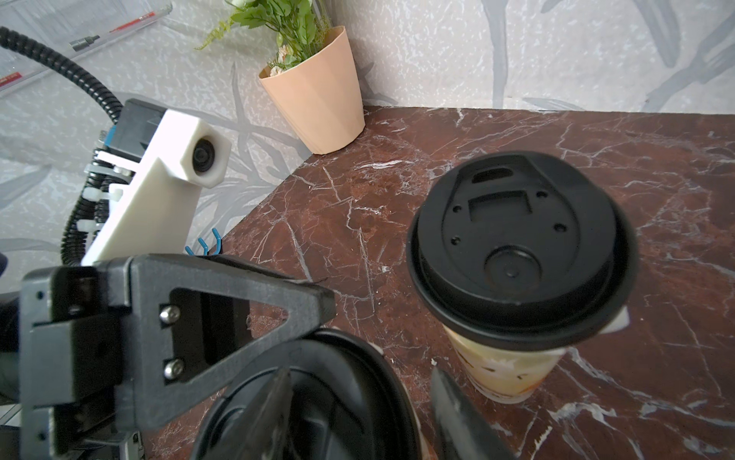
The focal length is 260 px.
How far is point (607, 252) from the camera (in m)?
0.09
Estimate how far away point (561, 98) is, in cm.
41.9
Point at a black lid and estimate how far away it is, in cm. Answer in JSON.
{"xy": [521, 256], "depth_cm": 10.1}
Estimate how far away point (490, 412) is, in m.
0.22
